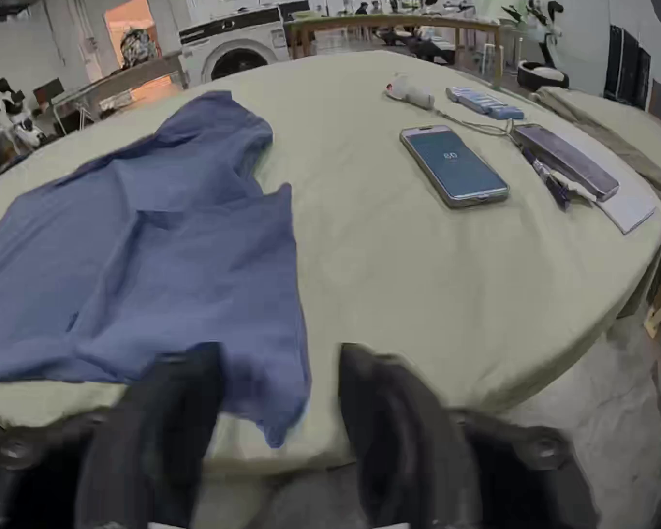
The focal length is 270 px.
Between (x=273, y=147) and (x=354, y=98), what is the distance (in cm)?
23.3

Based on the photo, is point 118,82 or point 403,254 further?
point 118,82

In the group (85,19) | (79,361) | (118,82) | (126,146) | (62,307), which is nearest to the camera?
(79,361)

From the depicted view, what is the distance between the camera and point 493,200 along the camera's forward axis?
239mm

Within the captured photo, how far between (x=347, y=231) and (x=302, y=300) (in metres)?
0.072

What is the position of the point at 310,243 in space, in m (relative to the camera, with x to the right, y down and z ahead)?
(-0.016, -0.017, 0.225)

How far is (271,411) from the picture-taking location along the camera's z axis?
142 mm

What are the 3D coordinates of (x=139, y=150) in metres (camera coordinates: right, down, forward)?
(-0.329, -0.194, 0.367)

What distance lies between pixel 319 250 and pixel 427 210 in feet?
0.351

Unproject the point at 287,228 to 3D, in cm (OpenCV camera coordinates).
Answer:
(-3.6, -3.0, 22.8)

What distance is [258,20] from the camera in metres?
1.030

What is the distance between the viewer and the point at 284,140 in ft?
1.169

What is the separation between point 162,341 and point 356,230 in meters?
0.173

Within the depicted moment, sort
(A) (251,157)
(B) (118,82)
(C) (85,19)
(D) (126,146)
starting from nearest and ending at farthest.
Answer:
(A) (251,157) → (D) (126,146) → (B) (118,82) → (C) (85,19)

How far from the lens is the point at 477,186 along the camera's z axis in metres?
0.244

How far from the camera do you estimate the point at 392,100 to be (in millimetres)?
443

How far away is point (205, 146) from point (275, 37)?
1.304 m

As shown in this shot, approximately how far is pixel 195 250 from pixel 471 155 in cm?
31.0

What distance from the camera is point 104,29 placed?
2.918m

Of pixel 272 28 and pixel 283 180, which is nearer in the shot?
pixel 283 180

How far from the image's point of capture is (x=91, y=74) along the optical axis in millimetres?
3201

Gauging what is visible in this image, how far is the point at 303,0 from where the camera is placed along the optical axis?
5.234 metres

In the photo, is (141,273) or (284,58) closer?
(141,273)
